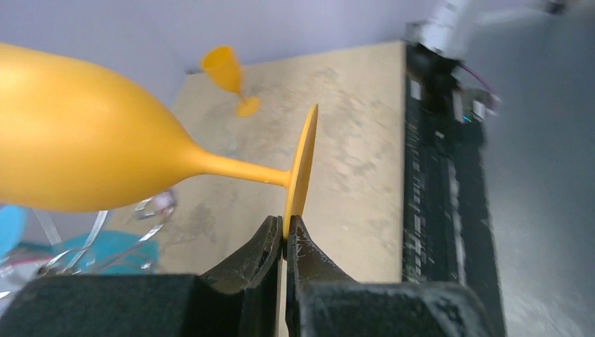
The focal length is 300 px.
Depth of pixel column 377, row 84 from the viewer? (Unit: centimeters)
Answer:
73.2 centimeters.
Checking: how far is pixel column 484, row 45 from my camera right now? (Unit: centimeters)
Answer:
68.8 centimeters.
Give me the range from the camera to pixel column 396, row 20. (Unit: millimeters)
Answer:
769 millimeters.
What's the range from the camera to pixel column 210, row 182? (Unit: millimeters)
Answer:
712 millimeters.
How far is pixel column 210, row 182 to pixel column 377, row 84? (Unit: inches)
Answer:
18.3 inches.
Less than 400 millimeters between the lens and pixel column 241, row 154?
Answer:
No.
